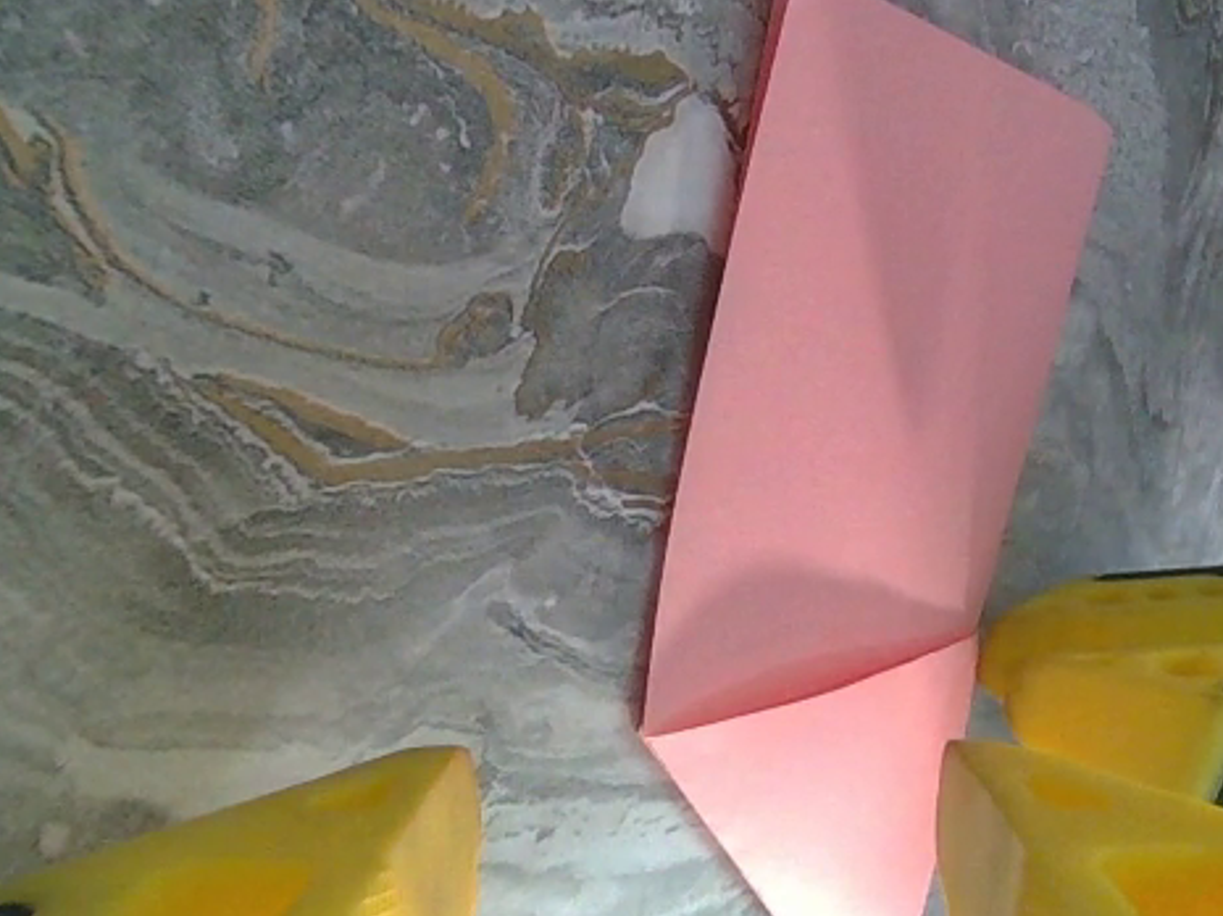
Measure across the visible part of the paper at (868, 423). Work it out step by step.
True size ≈ 14.7 cm
Edges: (770, 911), (948, 34)
Apparent size = √((948 − 770)² + (911 − 34)²) = 895 px
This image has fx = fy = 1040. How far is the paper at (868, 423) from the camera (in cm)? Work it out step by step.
Depth = focal length × true size / apparent size = 1040 × 14.7 / 895 = 17.1 cm
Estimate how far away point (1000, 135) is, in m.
0.17
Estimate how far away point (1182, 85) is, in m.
0.24
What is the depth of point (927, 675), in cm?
20.2
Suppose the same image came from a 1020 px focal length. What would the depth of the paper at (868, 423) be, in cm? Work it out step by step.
Depth = focal length × true size / apparent size = 1020 × 14.7 / 895 = 16.8 cm
